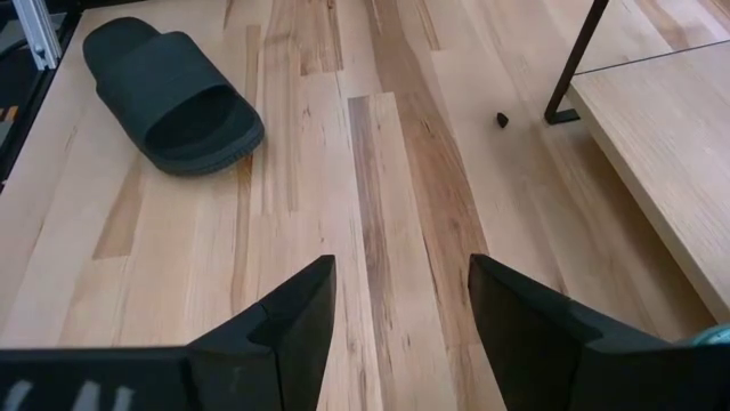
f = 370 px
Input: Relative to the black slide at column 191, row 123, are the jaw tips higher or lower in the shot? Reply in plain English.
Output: In the shot, the jaw tips appear lower than the black slide at column 191, row 123.
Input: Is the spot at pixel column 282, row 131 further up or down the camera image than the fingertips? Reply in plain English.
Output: In the camera image, the spot at pixel column 282, row 131 appears further up.
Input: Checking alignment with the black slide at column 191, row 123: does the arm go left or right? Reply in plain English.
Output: From the hand's current position, the black slide at column 191, row 123 is to the left.
